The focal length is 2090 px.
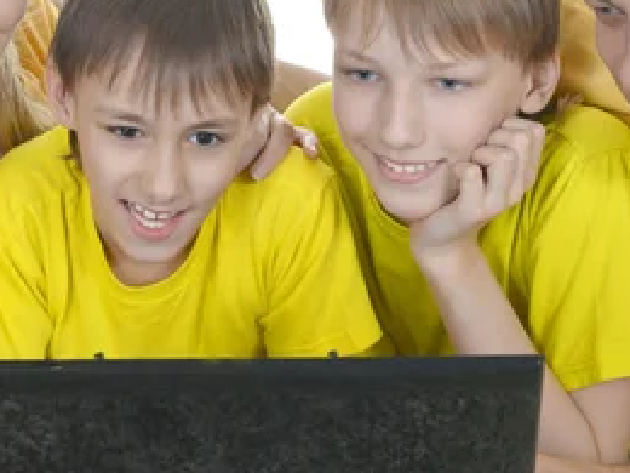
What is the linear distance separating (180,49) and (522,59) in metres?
0.36

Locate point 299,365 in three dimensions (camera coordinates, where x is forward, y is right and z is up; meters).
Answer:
(1.75, -0.01, -0.11)

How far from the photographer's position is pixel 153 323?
2.26m

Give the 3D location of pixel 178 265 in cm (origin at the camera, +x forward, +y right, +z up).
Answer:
(226, -15, -3)

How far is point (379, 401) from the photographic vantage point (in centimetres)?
177

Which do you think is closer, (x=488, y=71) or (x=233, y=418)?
(x=233, y=418)

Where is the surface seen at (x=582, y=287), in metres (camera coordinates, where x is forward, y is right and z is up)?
(2.22, 0.29, -0.05)

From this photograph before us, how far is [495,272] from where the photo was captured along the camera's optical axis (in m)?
2.31

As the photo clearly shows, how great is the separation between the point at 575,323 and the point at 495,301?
10cm

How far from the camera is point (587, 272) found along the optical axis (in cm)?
222

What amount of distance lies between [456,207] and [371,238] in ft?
0.79

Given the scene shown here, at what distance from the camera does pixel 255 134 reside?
7.22 feet

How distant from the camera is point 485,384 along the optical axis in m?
1.75

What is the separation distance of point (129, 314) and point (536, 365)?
0.63m

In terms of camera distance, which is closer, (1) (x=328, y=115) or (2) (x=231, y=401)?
(2) (x=231, y=401)

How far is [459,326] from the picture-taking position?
2.17m

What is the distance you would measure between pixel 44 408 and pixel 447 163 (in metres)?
0.57

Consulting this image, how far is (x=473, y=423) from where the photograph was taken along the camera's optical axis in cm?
178

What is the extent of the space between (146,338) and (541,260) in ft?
1.42

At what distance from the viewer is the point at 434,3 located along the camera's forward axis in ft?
6.90

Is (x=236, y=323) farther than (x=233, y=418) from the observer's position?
Yes
